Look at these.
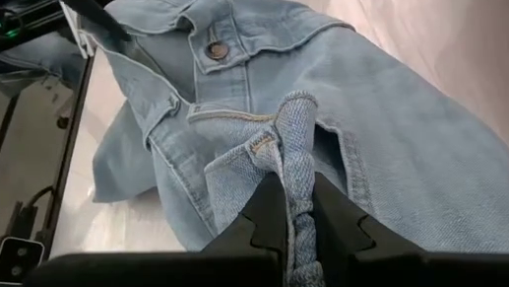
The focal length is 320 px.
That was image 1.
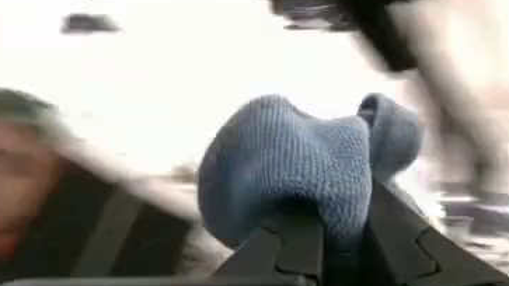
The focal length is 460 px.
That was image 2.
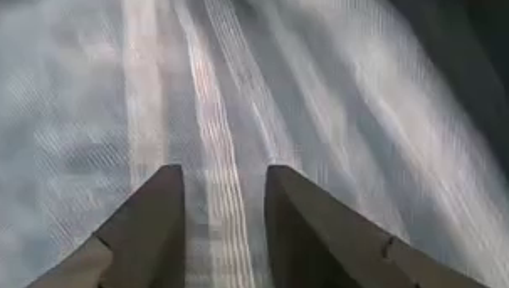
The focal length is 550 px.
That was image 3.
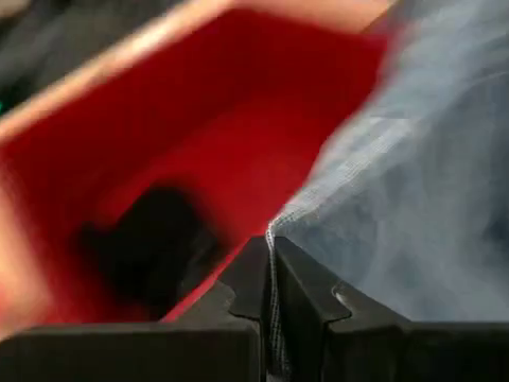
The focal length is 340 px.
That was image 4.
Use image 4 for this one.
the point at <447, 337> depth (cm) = 3.6
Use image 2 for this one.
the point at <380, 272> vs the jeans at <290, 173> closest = point at <380, 272>
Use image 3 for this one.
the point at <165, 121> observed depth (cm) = 12.5
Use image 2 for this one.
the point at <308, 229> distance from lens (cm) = 7.4
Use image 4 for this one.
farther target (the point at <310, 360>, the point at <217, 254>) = point at <217, 254>
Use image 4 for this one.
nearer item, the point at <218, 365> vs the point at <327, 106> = point at <218, 365>
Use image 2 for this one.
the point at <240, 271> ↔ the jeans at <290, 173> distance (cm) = 3.5
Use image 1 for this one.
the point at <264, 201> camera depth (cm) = 8.1
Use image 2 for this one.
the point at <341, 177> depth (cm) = 9.0
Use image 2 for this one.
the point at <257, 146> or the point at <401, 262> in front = point at <401, 262>
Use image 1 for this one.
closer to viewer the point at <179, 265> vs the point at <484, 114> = point at <179, 265>
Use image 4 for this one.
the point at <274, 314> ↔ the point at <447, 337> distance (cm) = 6.1
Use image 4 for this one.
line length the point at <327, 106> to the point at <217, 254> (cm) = 33.7
